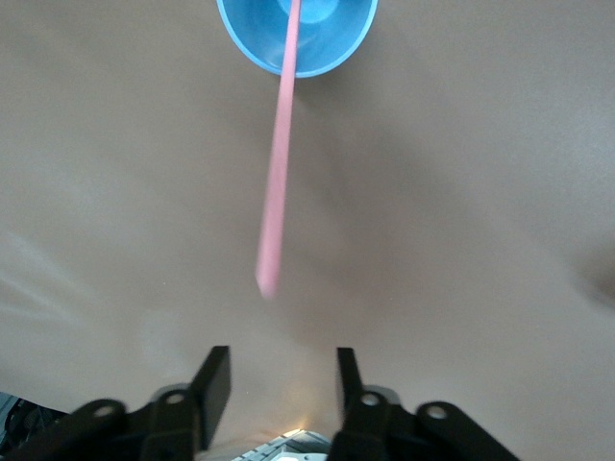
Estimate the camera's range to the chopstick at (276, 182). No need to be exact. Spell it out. one hundred sixty-one millimetres
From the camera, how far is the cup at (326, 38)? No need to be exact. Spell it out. two hundred forty-one millimetres
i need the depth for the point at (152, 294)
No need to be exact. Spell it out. four hundred forty-eight millimetres
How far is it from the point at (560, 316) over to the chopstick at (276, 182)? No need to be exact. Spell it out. four hundred thirty-three millimetres
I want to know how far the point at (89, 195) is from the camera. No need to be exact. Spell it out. three hundred seventy millimetres
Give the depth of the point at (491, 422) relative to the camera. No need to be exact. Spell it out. five hundred seventy-seven millimetres
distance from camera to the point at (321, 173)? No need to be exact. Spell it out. three hundred forty-five millimetres
